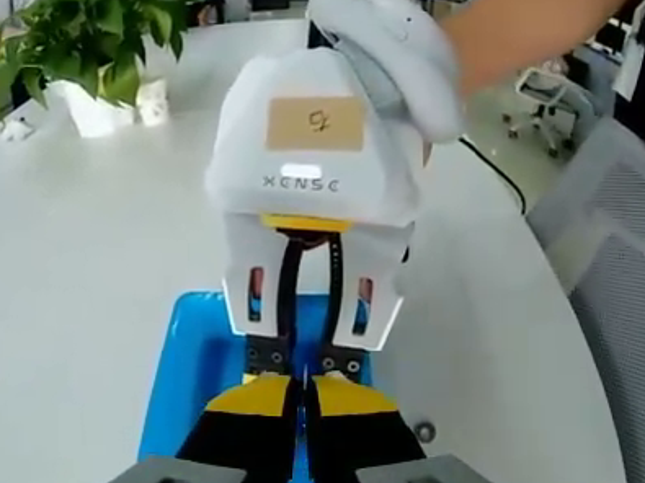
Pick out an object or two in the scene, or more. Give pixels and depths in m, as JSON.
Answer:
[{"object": "container", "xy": [186, 351], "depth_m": 0.208}]

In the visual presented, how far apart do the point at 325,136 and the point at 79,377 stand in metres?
0.262

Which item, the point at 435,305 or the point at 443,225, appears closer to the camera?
the point at 435,305

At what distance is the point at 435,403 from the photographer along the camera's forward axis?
213mm

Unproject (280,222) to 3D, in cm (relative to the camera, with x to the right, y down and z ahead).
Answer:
(-1.2, -0.5, 9.7)

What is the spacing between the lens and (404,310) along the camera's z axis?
27.0cm

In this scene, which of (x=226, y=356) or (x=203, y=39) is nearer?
(x=226, y=356)

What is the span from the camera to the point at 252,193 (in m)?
0.090

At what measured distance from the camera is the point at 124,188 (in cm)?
38.1

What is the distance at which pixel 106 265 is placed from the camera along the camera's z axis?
0.290 meters

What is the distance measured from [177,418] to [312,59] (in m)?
0.203

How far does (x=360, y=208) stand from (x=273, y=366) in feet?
0.336

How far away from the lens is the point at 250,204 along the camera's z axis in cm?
9.4

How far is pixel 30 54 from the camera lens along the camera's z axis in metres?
0.314

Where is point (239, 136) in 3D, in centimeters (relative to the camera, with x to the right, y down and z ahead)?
(-2.3, -2.9, 8.9)

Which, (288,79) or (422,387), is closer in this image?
(288,79)

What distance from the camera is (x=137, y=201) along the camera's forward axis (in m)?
0.362

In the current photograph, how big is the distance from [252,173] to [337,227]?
28 millimetres
